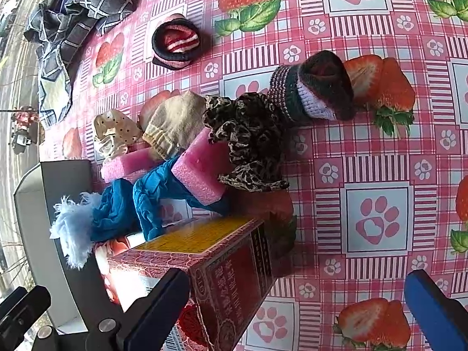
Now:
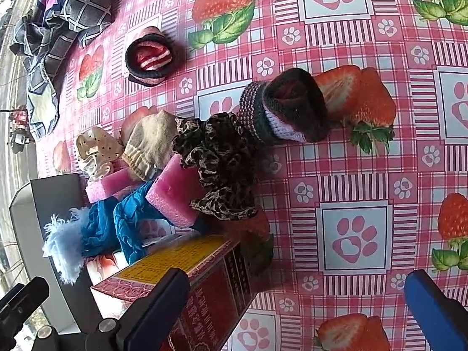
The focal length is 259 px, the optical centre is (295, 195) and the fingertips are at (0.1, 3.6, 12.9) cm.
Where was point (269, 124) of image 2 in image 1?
[301, 101]
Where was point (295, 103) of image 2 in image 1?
[330, 80]
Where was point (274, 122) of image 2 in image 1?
[306, 100]
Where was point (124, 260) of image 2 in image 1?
[142, 238]
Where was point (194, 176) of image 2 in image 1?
[223, 151]
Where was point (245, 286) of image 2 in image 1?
[267, 268]
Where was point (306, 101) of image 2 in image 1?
[338, 79]
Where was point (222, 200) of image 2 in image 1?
[254, 172]
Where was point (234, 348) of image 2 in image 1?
[249, 339]
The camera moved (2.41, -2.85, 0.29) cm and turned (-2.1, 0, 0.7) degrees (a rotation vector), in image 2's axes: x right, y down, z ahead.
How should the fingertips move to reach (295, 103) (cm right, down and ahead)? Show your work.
In image 1: (330, 80)
Lens distortion: too large to triangulate
Depth ≈ 17.1 cm
Right of the camera ≈ 0.0 cm
Down from the camera ≈ -6.4 cm
Offset = (right, down, depth) - fingertips = (0.0, -6.4, 17.1) - (0.1, 3.6, 12.9) = (-0.1, -10.0, 4.2) cm
If I closed now, would that point be between the fingertips? no
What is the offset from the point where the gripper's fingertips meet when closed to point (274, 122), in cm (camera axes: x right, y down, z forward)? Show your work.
In image 1: (306, 100)
Lens distortion: too large to triangulate
Depth ≈ 19.4 cm
Right of the camera ≈ -1.7 cm
Down from the camera ≈ -5.6 cm
Offset = (right, down, depth) - fingertips = (-1.7, -5.6, 19.4) - (0.1, 3.6, 12.9) = (-1.8, -9.2, 6.5) cm
If I closed now, would that point be between the fingertips? no
